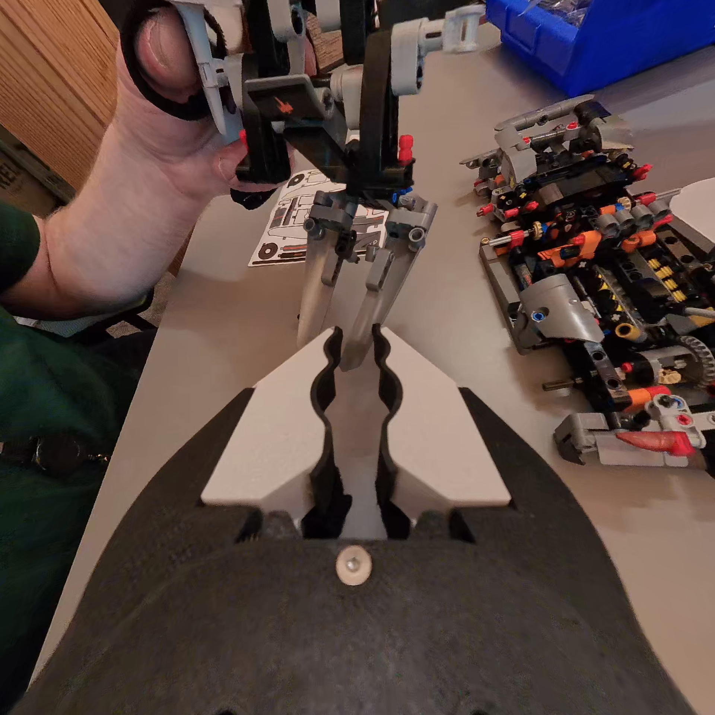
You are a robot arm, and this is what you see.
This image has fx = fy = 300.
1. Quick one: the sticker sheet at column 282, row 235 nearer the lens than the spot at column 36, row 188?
Yep
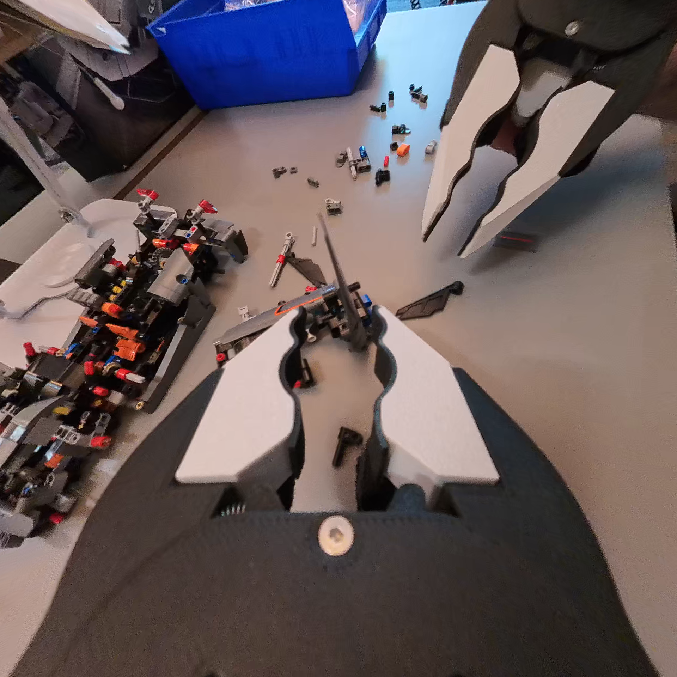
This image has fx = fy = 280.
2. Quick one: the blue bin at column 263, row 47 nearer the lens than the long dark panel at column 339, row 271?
Nope
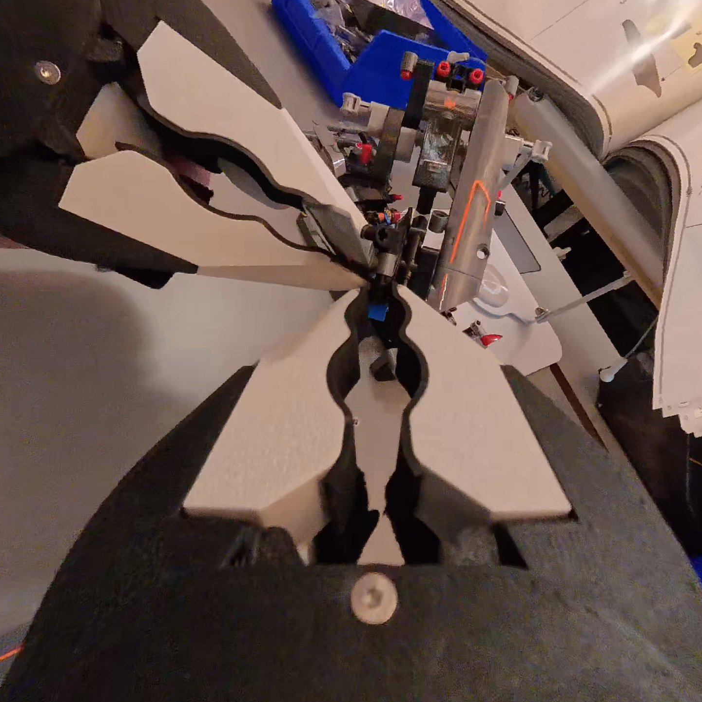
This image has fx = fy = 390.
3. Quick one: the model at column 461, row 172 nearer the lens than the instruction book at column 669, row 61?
Yep
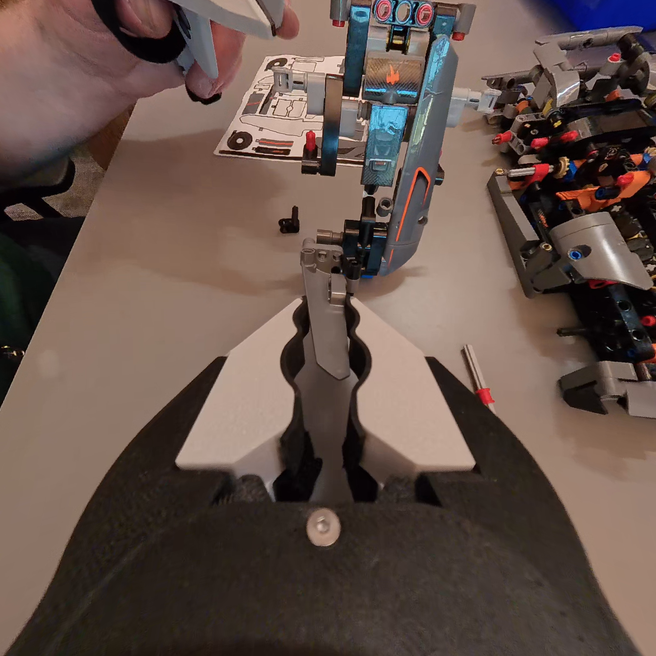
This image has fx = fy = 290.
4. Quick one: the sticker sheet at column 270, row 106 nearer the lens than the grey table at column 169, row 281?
Nope
